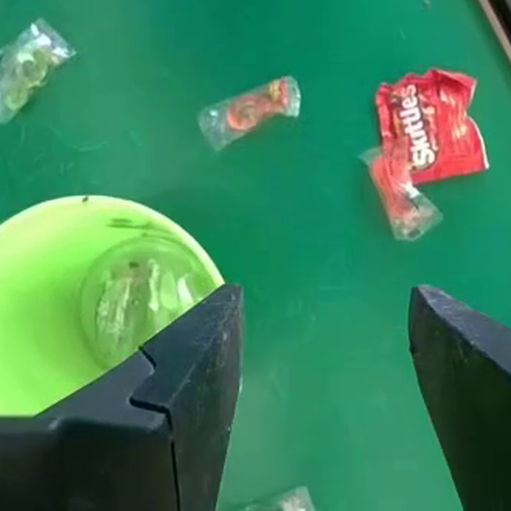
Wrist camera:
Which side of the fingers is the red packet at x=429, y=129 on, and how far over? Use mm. I'd say 87 millimetres right.
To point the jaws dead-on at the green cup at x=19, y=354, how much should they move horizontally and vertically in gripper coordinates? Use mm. Move the gripper 171 millimetres left and 119 millimetres down.
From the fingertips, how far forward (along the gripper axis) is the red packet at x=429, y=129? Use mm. Approximately 261 millimetres.
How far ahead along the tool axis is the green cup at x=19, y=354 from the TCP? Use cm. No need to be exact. Still 16 centimetres.
